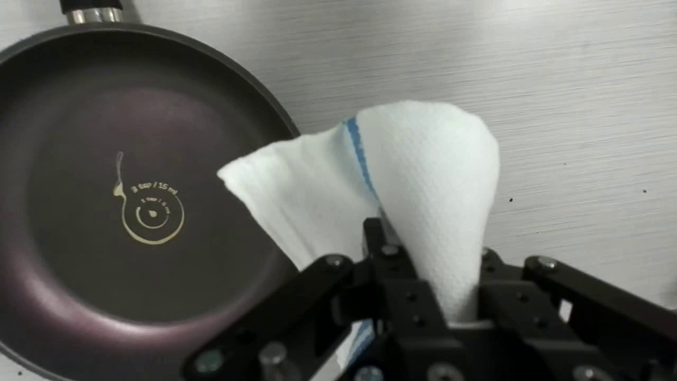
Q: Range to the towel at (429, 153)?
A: 5.2 inches
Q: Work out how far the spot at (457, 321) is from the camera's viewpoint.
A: 4.5 inches
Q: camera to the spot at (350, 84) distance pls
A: 14.6 inches
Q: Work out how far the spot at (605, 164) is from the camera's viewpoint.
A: 16.1 inches
